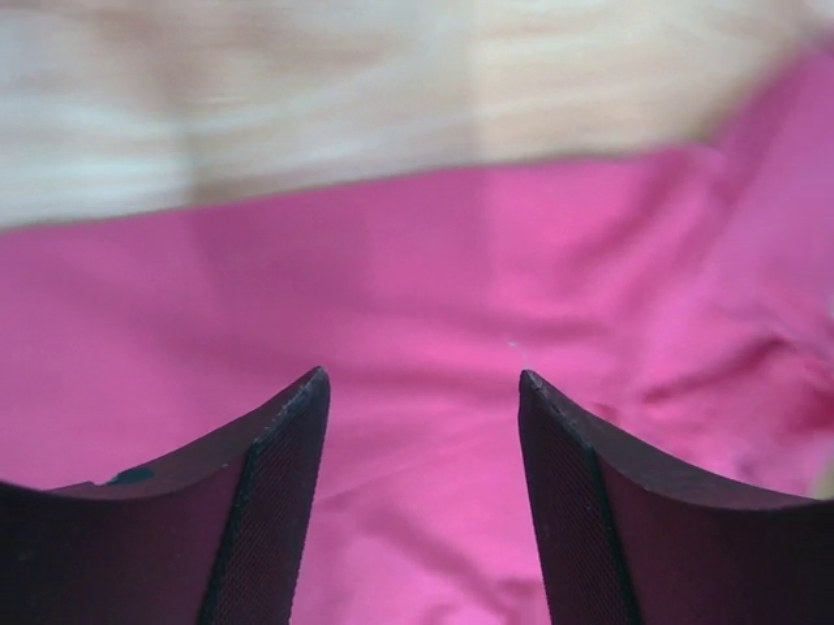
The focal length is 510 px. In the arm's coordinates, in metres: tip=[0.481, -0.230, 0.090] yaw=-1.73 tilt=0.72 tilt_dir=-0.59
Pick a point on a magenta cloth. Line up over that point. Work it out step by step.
Magenta cloth: pixel (661, 280)
Going straight down, the gripper lands at: (364, 329)
Gap right in the picture ≈ 0.160 m
Gap up in the picture ≈ 0.014 m
Picture right, in the arm's axes = (cos(yaw), sin(yaw)) = (cos(-1.73), sin(-1.73)) = (-0.159, -0.987)
Picture up, in the arm's axes = (-sin(yaw), cos(yaw)) = (0.987, -0.159)
Move = gap right × picture right + gap up × picture up = 0.160 × (-0.159, -0.987) + 0.014 × (0.987, -0.159) = (-0.012, -0.160) m
Target = tip + move = (0.481, -0.230) + (-0.012, -0.160) = (0.469, -0.390) m
Length of the move = √((-0.012)² + (-0.160)²) = 0.160 m
Already lined up (within 0.02 m)? 0.160 ≥ 0.02, so no
